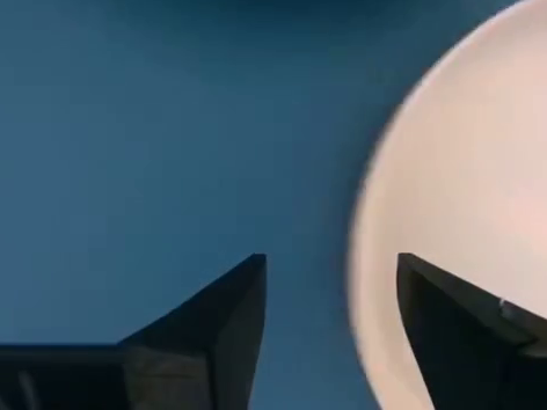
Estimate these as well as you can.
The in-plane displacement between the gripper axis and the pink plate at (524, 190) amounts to 74 millimeters right and 12 millimeters up.
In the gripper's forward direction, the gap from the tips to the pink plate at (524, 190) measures 35 millimeters.
